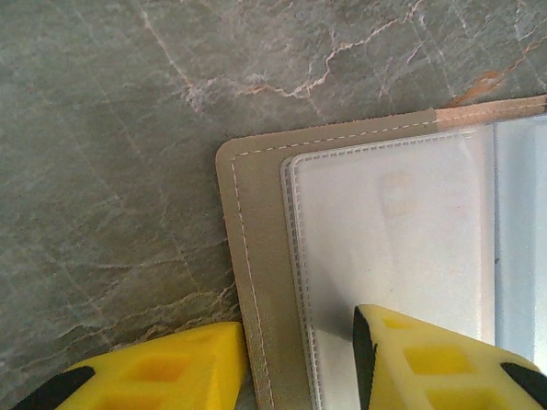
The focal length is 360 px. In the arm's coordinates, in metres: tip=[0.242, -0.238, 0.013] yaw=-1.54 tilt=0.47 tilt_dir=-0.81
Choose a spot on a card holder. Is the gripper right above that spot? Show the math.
Card holder: pixel (262, 245)
Going straight down, the gripper lands at: (292, 322)
Error right in the image ≈ -0.007 m
Error up in the image ≈ 0.021 m
Image right, in the arm's axes = (cos(yaw), sin(yaw)) = (cos(-1.54), sin(-1.54)) = (0.031, -1.000)
Image up, in the arm's axes = (-sin(yaw), cos(yaw)) = (1.000, 0.031)
Move = error right × image right + error up × image up = -0.007 × (0.031, -1.000) + 0.021 × (1.000, 0.031) = (0.021, 0.008) m
Target = tip + move = (0.242, -0.238) + (0.021, 0.008) = (0.263, -0.230) m
Length of the move = √(0.021² + 0.008²) = 0.022 m
Lined up (within 0.02 m)? 0.022 ≥ 0.02, so no
